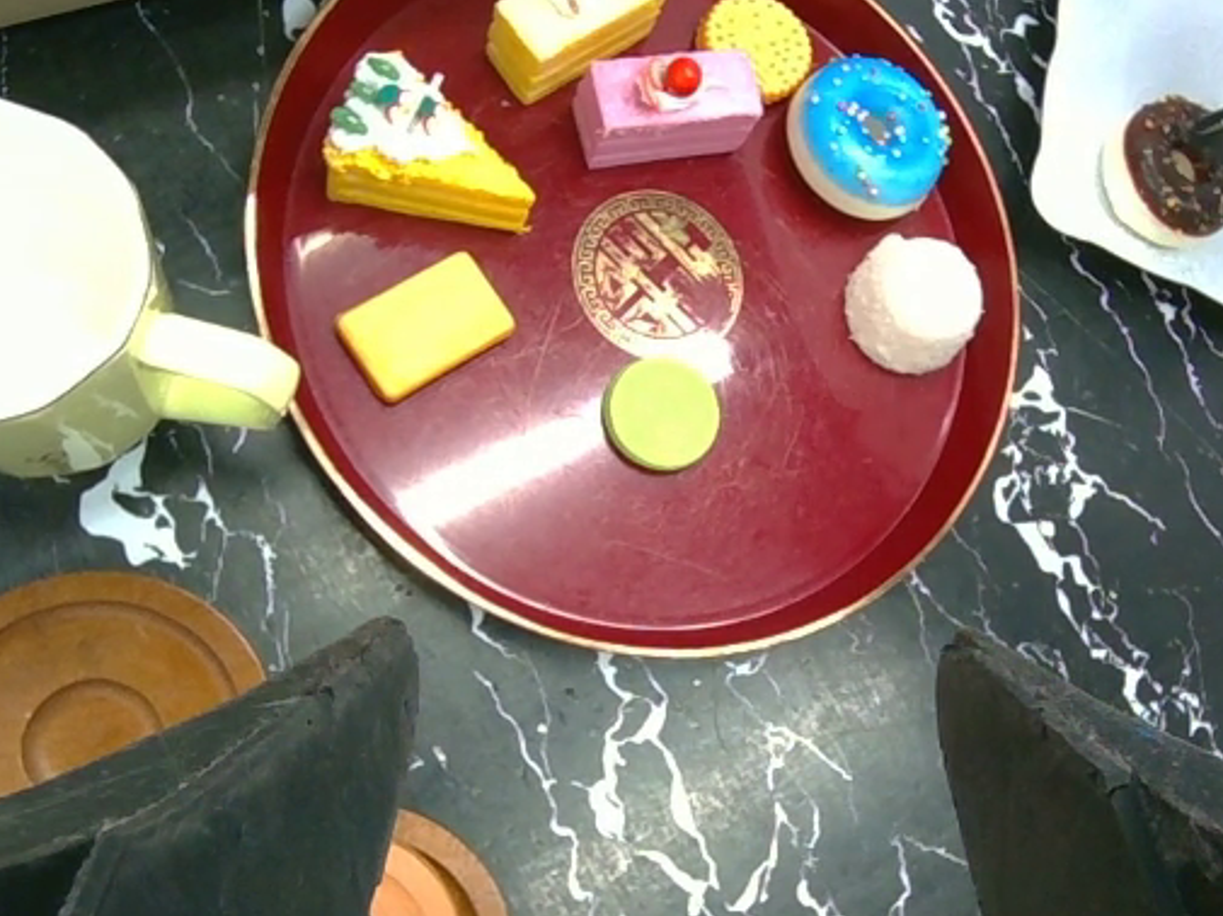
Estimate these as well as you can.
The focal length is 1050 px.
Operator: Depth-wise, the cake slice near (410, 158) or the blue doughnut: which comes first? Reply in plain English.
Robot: Looking at the cake slice near (410, 158) and the blue doughnut, the camera sits closer to the cake slice.
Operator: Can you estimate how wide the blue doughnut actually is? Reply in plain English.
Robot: The blue doughnut is approximately 2.7 in in width.
